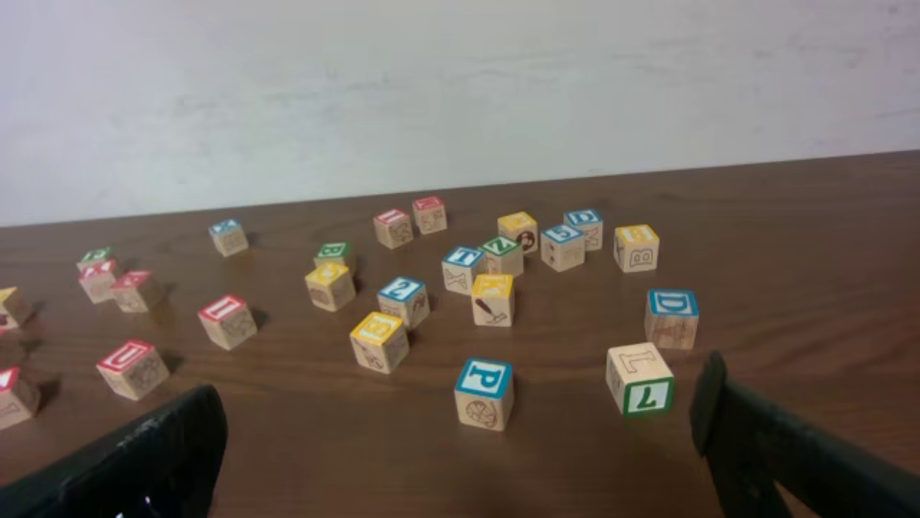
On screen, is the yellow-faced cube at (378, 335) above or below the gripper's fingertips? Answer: above
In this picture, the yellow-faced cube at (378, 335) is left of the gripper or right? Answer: left
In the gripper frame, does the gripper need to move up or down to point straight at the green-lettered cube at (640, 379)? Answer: down
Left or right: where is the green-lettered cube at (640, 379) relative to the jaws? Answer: right
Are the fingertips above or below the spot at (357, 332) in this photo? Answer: below
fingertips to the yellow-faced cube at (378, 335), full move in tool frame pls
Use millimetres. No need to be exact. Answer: left by 56 mm, down by 120 mm and forward by 209 mm
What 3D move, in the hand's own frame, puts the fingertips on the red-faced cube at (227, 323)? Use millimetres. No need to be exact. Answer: left by 188 mm, down by 136 mm and forward by 251 mm
